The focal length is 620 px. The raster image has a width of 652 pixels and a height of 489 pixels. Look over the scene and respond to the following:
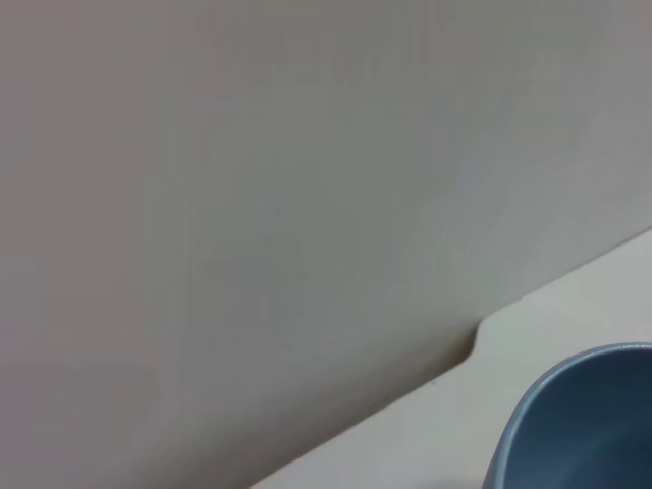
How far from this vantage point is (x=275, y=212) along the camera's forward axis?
0.923ft

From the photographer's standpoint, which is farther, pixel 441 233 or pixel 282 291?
pixel 441 233

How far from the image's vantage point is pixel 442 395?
0.39 m

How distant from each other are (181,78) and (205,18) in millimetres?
22

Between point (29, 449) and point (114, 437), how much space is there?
37 millimetres

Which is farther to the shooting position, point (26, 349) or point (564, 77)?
point (564, 77)

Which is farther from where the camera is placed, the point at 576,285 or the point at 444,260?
the point at 576,285

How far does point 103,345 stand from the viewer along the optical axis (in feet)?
0.84

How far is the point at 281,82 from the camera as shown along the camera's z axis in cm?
25.2

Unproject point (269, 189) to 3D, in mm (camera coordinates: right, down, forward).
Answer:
(-22, -25, 273)

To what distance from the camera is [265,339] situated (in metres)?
0.32

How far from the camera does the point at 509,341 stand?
1.428 feet

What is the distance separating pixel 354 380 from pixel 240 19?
0.23m

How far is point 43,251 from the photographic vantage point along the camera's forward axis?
22.2 cm

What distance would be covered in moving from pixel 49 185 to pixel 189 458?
0.17m

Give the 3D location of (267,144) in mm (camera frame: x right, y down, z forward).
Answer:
(-22, -43, 261)

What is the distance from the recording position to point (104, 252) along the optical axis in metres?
0.24

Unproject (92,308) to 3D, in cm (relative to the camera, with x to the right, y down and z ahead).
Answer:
(-8.9, 2.4, 24.4)

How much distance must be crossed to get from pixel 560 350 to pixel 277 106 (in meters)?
0.28

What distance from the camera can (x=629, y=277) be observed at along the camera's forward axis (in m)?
0.52

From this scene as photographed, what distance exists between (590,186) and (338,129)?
0.883ft

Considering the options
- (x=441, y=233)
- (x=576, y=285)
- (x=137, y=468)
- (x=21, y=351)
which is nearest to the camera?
(x=21, y=351)

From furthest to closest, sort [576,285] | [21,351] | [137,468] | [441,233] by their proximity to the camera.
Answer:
[576,285]
[441,233]
[137,468]
[21,351]
